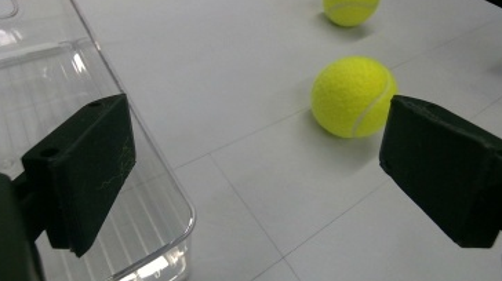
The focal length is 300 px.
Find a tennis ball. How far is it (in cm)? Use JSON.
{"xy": [355, 84], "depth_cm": 21.5}
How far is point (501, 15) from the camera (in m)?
0.468
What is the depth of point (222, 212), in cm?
20.1
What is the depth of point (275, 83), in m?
0.292
